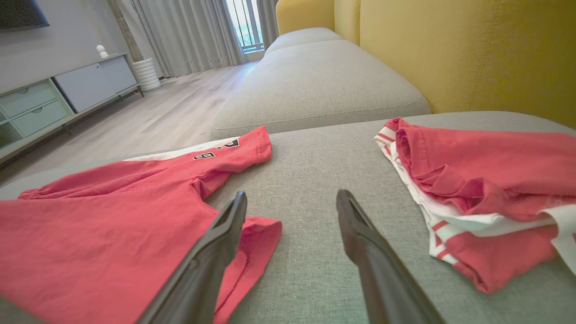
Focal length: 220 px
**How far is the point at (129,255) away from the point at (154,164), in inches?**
6.1 inches.

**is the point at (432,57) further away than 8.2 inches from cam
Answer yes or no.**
Yes.

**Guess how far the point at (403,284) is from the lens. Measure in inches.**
2.5 inches.

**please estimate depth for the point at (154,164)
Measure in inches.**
11.6 inches.

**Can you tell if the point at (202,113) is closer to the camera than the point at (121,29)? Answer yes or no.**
Yes.

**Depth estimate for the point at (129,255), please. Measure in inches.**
6.9 inches.

